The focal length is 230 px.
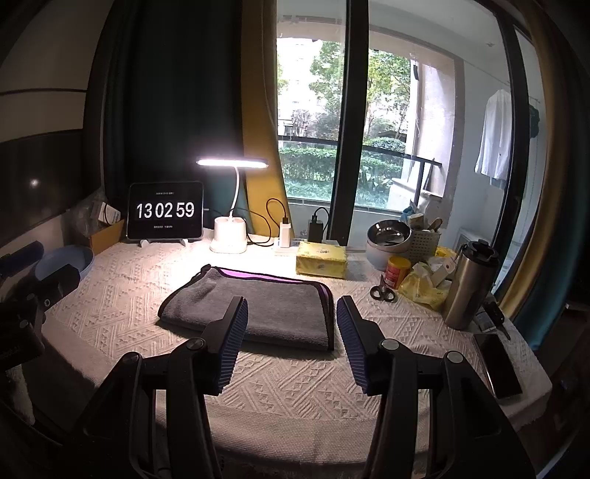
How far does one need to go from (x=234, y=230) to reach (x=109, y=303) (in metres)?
0.392

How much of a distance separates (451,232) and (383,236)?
6.954ft

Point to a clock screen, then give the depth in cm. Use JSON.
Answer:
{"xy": [166, 210], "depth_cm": 60.8}

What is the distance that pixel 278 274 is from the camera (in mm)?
533

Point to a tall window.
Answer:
[317, 122]

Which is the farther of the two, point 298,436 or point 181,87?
point 181,87

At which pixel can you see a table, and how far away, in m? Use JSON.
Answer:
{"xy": [295, 383], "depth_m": 0.265}

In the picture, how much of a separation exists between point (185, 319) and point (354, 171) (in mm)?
639

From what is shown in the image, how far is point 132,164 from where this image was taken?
61.0 centimetres

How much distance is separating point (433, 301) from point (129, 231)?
2.695 feet

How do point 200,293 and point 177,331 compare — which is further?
point 200,293

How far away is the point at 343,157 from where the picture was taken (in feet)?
2.246

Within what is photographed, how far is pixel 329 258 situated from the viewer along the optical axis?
0.517m

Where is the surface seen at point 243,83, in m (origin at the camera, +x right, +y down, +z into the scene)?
(-0.125, -0.411, 0.479)

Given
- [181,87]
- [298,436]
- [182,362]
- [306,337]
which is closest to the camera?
[182,362]

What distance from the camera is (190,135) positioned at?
589mm

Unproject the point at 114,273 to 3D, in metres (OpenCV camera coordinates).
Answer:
(-0.431, 0.079, 0.425)

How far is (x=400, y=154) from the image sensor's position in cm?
198.0

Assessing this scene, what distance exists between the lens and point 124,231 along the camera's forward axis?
1.902 feet

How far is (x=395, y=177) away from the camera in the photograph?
234.4 centimetres
